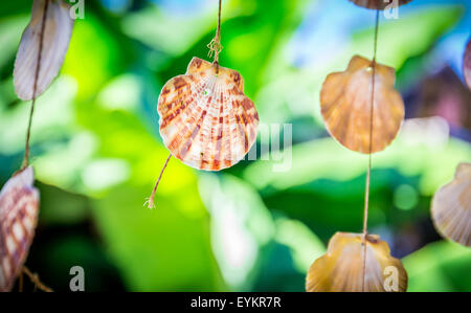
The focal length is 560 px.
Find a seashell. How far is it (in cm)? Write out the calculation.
Pixel: (207, 116)
Endpoints: (193, 58), (222, 169)
Size in pixels = sqrt((222 - 193)**2 + (169 - 58)**2) = 115 px
True size ~ 5.2 cm
Distance = focal length * true size / size in pixels = 560 * 5.2 / 115 = 25.3 cm
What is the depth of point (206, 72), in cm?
25.0
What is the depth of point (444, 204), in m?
0.30
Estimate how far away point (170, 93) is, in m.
0.25
